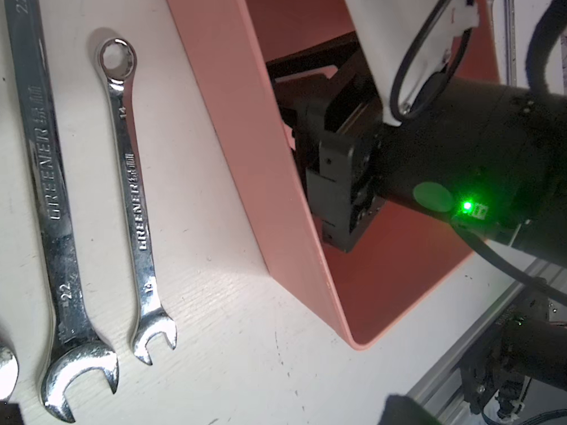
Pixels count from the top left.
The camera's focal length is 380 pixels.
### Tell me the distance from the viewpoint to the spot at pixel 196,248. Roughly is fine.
24 cm

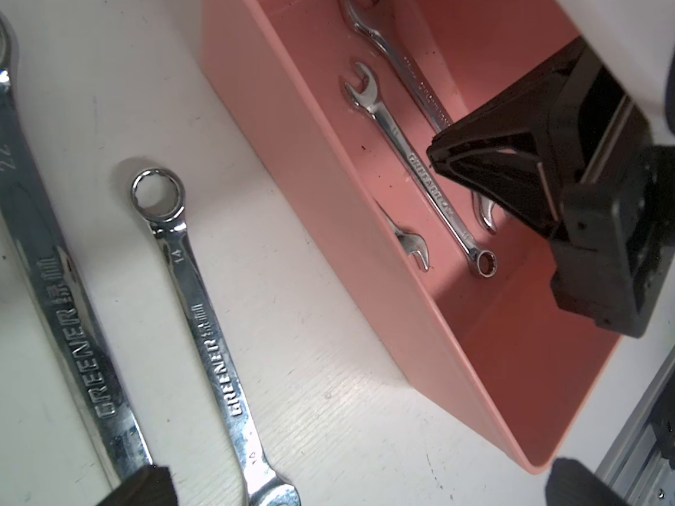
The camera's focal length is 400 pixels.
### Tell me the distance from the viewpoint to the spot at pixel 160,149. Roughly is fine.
18 cm

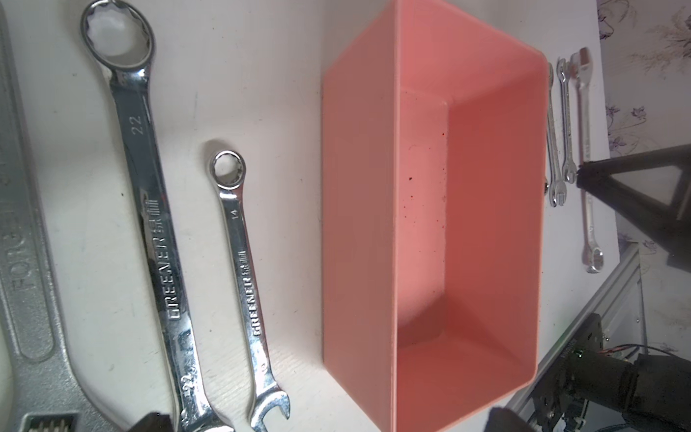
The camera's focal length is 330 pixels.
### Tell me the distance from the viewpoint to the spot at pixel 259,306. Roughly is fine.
21 cm

